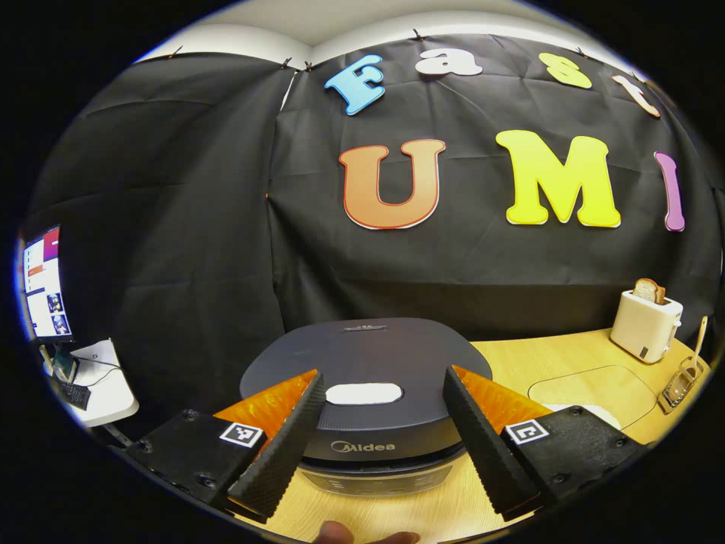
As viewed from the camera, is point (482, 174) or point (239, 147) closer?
point (482, 174)

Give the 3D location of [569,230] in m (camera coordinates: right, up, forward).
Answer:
(0.491, 0.118, 0.408)

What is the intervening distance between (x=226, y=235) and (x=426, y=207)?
60.6 centimetres

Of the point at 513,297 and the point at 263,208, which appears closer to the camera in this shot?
the point at 513,297

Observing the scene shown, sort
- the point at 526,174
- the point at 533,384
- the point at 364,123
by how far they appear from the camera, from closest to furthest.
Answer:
the point at 533,384 → the point at 526,174 → the point at 364,123

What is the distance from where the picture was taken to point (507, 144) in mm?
441

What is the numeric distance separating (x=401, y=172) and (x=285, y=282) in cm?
53.2

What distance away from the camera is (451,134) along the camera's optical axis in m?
0.521

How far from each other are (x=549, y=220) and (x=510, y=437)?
585mm

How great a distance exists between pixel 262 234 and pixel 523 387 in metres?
0.855

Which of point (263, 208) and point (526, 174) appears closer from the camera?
point (526, 174)

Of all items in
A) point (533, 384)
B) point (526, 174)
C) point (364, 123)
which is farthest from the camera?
point (364, 123)

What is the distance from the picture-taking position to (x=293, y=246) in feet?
2.475

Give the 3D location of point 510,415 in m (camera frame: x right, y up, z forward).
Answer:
(0.066, -0.076, 0.075)

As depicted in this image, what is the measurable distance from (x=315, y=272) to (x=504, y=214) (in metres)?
0.570

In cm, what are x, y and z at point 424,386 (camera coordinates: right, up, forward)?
(4.1, -9.0, 14.4)

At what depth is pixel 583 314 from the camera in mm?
426

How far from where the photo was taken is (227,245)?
2.202 ft

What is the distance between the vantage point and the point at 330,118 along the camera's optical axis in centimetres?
69.1

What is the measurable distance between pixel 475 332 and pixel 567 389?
32.7 centimetres

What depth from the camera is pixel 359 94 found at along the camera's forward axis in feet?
2.054

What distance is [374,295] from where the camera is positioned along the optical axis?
0.655m

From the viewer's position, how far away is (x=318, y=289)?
75.0cm
